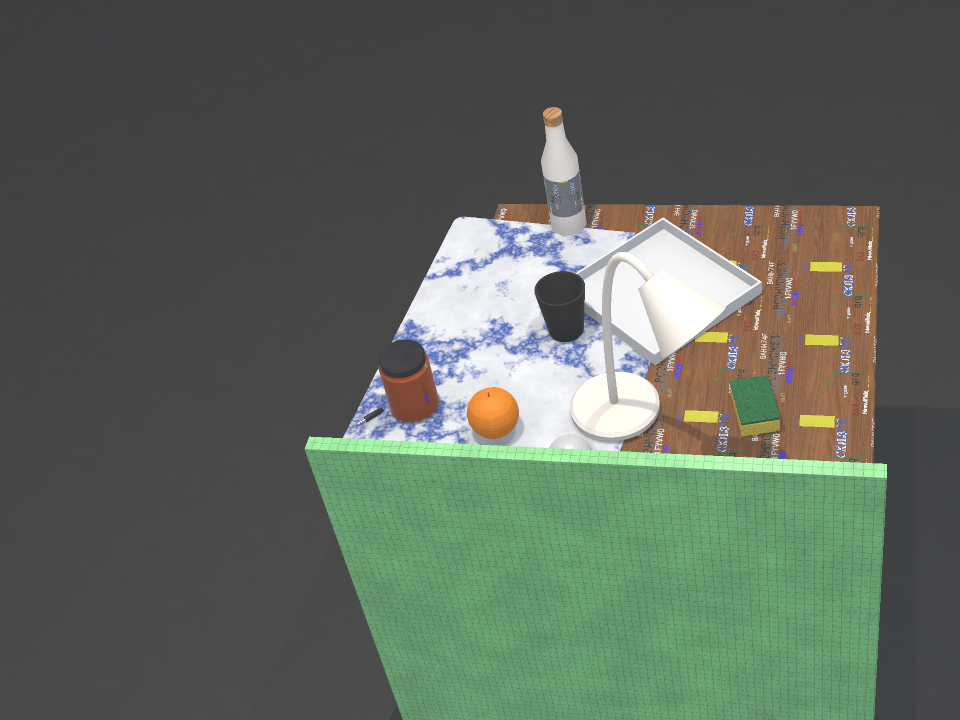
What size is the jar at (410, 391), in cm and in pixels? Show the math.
Real size ≈ 12.6 cm
Opposite edges: (397, 340), (418, 420)
Size in the image = sqrt((418 - 397)^2 + (420 - 340)^2) = 83 px
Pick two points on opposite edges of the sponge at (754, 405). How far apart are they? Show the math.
Real size ≈ 5.7 cm
Opposite edges: (735, 410), (774, 400)
Size in the image = sqrt((774 - 735)^2 + (410 - 400)^2) = 40 px
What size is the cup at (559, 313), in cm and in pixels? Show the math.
Real size ≈ 10.9 cm
Opposite edges: (559, 271), (559, 341)
Size in the image = 341 - 271 = 70 px
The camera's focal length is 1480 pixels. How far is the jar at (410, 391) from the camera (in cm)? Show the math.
Distance = focal length * real size / size in the image = 1480 * 12.6 / 83 = 224.7 cm
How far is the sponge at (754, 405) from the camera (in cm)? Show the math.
Distance = focal length * real size / size in the image = 1480 * 5.7 / 40 = 210.9 cm
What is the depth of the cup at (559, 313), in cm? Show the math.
Distance = focal length * real size / size in the image = 1480 * 10.9 / 70 = 230.5 cm
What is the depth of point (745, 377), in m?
2.20
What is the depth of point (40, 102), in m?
4.29
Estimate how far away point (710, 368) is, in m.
2.22
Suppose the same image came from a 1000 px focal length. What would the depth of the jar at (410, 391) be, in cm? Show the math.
Distance = focal length * real size / size in the image = 1000 * 12.6 / 83 = 151.8 cm
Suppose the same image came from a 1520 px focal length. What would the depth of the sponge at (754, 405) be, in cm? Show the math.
Distance = focal length * real size / size in the image = 1520 * 5.7 / 40 = 216.6 cm
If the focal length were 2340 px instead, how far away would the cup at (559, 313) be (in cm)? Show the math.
Distance = focal length * real size / size in the image = 2340 * 10.9 / 70 = 364.4 cm
